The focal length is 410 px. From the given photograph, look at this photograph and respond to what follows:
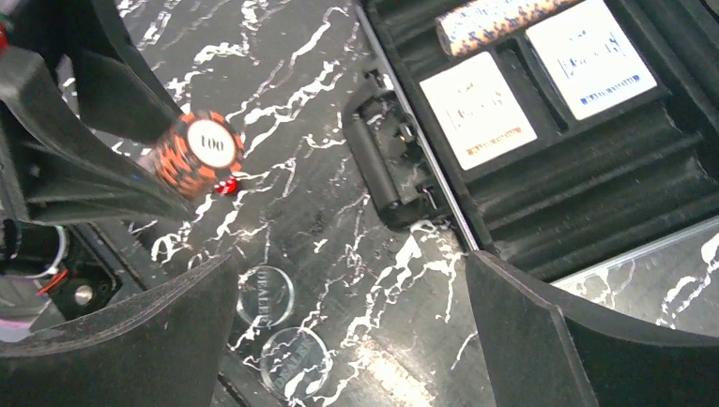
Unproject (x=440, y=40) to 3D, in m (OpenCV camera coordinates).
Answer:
(0.076, -0.153, 0.383)

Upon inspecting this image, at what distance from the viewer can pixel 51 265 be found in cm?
42.8

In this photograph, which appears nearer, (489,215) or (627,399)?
(627,399)

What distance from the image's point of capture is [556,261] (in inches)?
12.04

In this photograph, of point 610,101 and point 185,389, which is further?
point 610,101

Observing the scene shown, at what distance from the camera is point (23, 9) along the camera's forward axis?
0.15 metres

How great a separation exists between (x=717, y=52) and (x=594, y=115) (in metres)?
0.09

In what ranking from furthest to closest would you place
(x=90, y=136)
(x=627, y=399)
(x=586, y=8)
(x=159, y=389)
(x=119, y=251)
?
(x=119, y=251), (x=586, y=8), (x=90, y=136), (x=159, y=389), (x=627, y=399)

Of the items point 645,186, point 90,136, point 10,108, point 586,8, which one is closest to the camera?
point 10,108

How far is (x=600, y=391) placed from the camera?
0.07 metres

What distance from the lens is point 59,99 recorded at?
6.27 inches

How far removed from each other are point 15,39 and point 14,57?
0.052 feet

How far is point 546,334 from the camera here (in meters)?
0.09

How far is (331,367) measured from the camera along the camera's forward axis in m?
0.36

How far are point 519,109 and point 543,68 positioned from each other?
46 millimetres

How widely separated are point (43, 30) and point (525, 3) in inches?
13.51

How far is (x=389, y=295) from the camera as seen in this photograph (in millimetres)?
365

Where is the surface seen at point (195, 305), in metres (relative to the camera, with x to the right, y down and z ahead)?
(-0.044, 0.027, 0.108)

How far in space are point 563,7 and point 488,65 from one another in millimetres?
83

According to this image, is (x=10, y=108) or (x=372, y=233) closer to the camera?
(x=10, y=108)

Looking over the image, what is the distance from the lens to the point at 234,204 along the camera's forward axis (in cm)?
42.0

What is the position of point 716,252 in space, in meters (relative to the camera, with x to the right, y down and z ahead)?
(0.280, 0.039, 0.315)

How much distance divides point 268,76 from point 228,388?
32.4 cm
